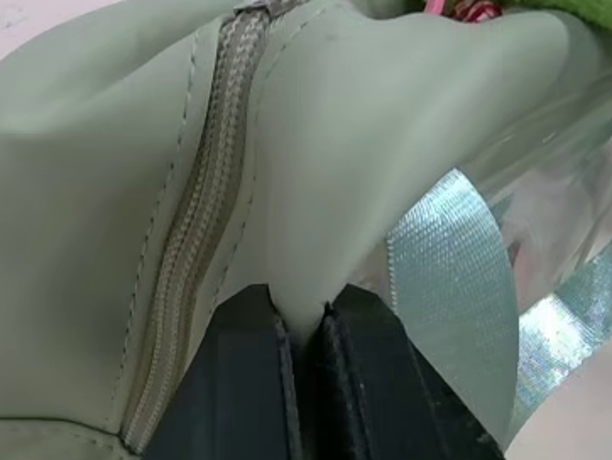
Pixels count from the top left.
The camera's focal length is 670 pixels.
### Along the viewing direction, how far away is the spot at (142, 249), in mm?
roughly 114 mm

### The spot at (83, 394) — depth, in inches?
roughly 5.0 in

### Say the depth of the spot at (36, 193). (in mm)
roughly 111 mm

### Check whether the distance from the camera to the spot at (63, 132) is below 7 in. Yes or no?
yes

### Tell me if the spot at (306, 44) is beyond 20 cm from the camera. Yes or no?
no

